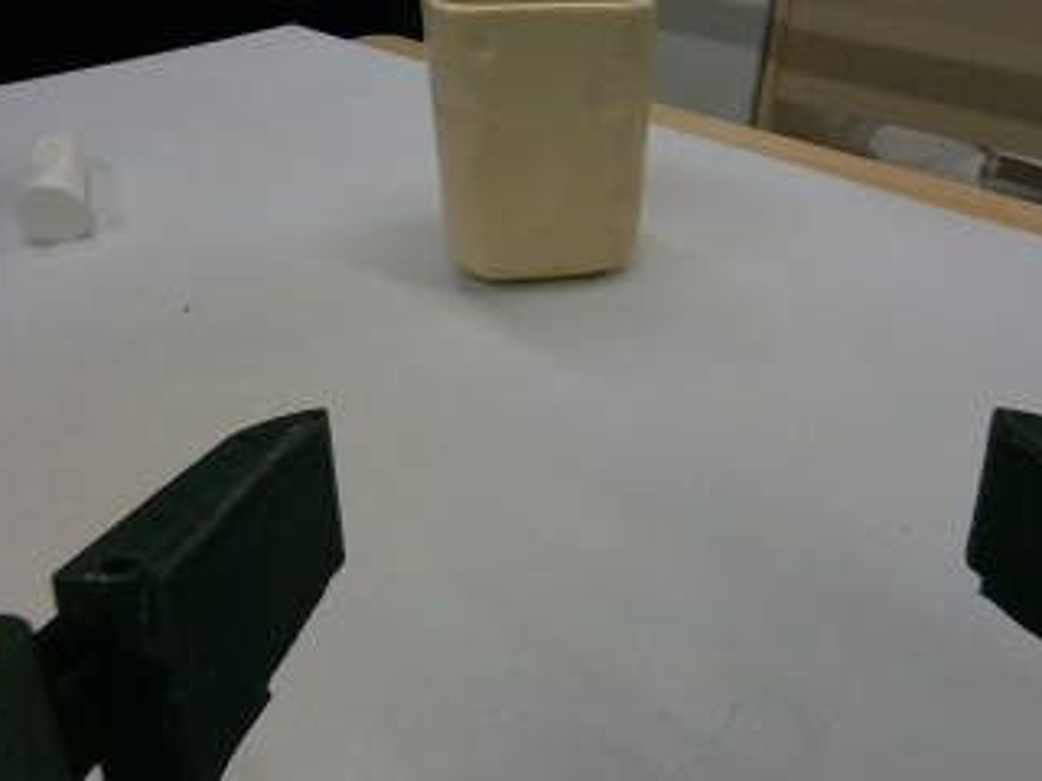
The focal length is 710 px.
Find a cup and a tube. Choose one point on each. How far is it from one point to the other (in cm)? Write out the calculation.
Cup: at (545, 131), depth ≈ 25.8 cm
Tube: at (56, 187), depth ≈ 31.2 cm
Gap in the image plane ≈ 22.1 cm
Depth gap = 31.2 - 25.8 = 5.4 cm
Distance = sqrt(gap in the image plane^2 + depth gap^2) = sqrt(22.1^2 + 5.4^2) = 22.8 cm
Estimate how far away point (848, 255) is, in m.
0.34
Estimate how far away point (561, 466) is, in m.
0.22
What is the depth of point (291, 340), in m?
0.27
